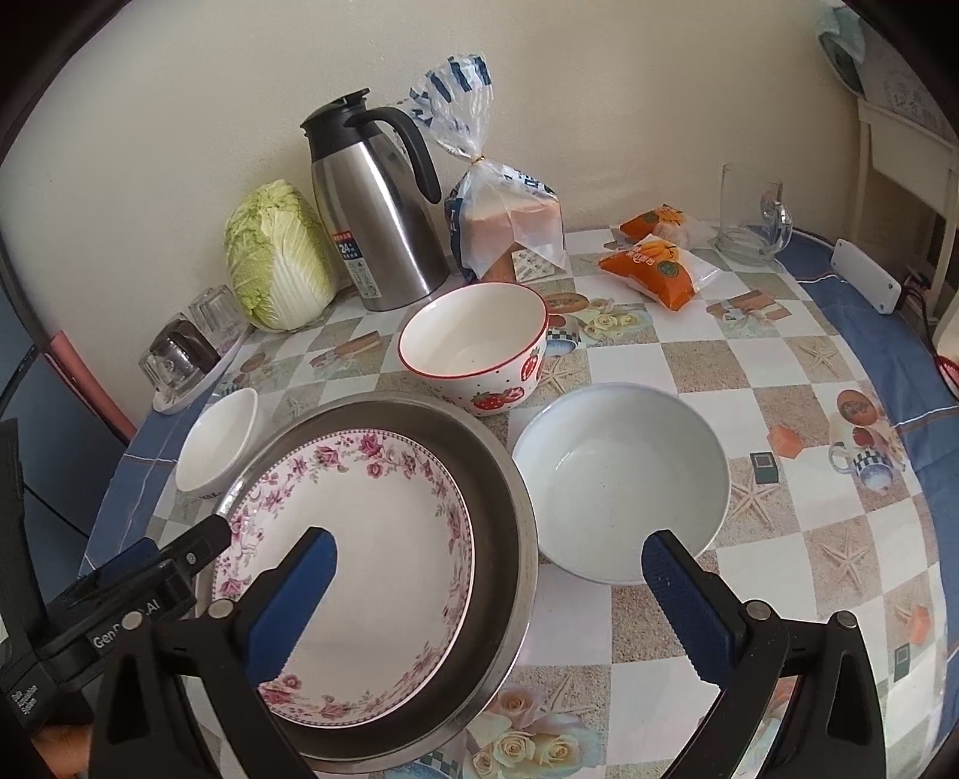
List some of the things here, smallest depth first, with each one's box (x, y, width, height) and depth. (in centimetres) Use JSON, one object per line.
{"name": "stainless steel basin", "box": [217, 392, 321, 381], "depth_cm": 13.0}
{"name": "floral white plate", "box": [214, 429, 260, 298], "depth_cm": 17.8}
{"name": "plain white bowl", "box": [513, 383, 217, 202], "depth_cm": 21.1}
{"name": "orange snack packet", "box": [599, 235, 119, 76], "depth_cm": 29.7}
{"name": "small white oval bowl", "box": [175, 388, 91, 111], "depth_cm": 30.7}
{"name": "clear glass mug", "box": [716, 164, 76, 101], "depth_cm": 31.3}
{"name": "bagged bread loaf", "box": [399, 55, 170, 226], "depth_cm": 31.9}
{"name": "red-rimmed white bowl", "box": [398, 282, 150, 134], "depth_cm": 33.0}
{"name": "orange snack packet", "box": [619, 204, 96, 45], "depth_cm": 35.6}
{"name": "clear glass mug", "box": [189, 285, 59, 70], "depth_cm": 50.0}

